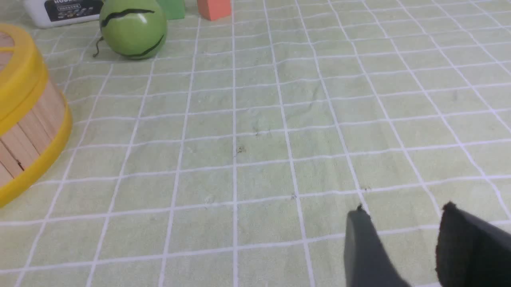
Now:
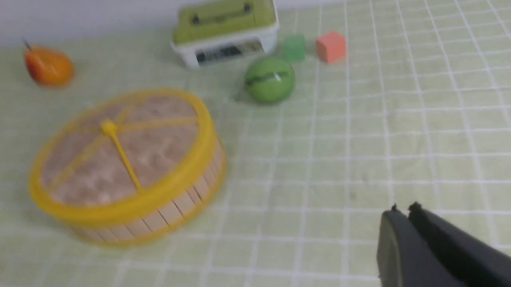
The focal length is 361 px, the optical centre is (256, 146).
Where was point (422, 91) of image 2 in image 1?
[314, 42]
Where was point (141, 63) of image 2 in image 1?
out of view
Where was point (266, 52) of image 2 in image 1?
hidden
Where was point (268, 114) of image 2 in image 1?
[135, 71]
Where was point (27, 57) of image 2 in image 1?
out of view
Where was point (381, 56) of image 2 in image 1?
[269, 14]
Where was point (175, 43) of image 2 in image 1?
out of view
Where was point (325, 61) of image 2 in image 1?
[208, 19]
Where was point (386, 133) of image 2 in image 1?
[278, 82]
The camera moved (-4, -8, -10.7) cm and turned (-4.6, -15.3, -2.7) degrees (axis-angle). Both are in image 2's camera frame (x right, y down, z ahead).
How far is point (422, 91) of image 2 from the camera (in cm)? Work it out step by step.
In image 1: (314, 42)
Lens distortion: small
With the camera's turn undone = (314, 42) rotated by (4.6, 15.3, 2.7) degrees = (430, 5)
Parallax in y = 5 - 91 = -86 px
Pixels from centre = 5 - 146 = -141 px
Depth = (focal length * move down - pixels from centre * move ahead) / parallax = (361 * (-8) - (-141) * (-10.7)) / (-86) = (-2888 - 1508.7) / (-86) = -4396.7 / (-86) = 51.1 cm
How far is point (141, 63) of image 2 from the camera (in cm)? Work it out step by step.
In image 1: out of view, so can't triangulate
Depth by eye ~ 75.4 cm
